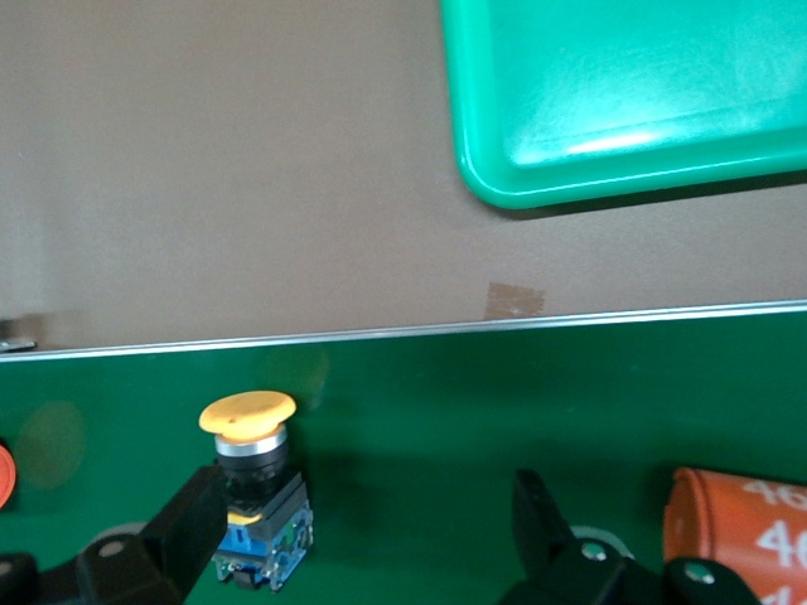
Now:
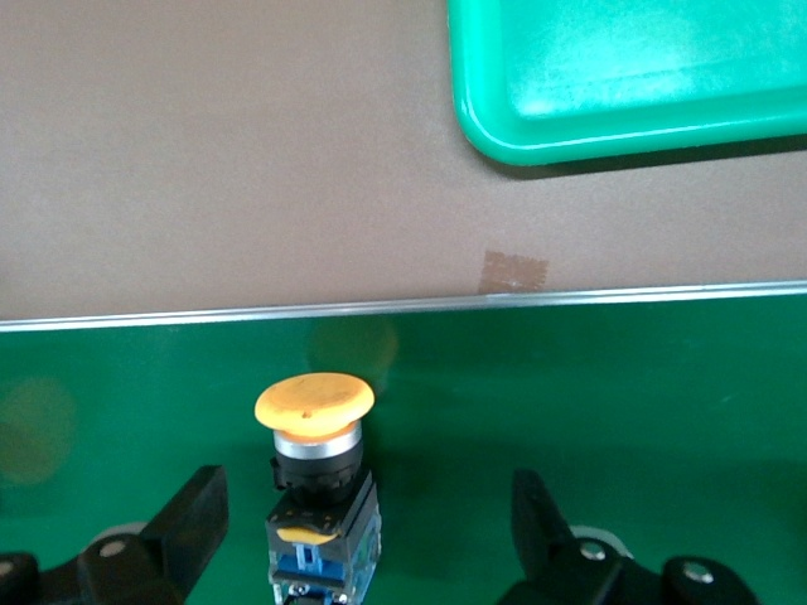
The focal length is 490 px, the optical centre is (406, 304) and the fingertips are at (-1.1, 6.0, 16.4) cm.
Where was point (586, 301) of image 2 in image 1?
[570, 324]
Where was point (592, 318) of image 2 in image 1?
[569, 338]
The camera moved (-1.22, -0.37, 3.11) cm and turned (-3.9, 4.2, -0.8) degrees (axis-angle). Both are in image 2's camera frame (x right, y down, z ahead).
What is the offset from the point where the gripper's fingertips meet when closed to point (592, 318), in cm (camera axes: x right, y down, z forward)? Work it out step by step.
Same point in image 1: (569, 338)
Lens distortion: small
With the camera's turn undone = (569, 338) rotated by (3.9, -4.2, 0.8) degrees = (529, 306)
Shift in x = 529 - 592 = -63 px
Pixels from centre = 529 - 406 = 123 px
Depth = (focal length · move right - pixels from centre · move ahead) / shift = (490 · (-1.22) - 123 · 3.11) / (-63) = (-597.8 - 382.53) / (-63) = -980.33 / (-63) = 15.6 cm
Right of the camera = (x - centre x) · depth / focal length = (592 - 406) · 15.6 / 490 = 5.9 cm
Down from the camera = (y - centre y) · depth / focal length = (318 - 304) · 15.6 / 490 = 0.4 cm
Offset = (right, down, depth) - fingertips = (5.9, 0.4, 15.6) - (-1.1, 6.0, 16.4) = (7.0, -5.6, -0.8) cm
Would the fingertips close on that exact spot? no
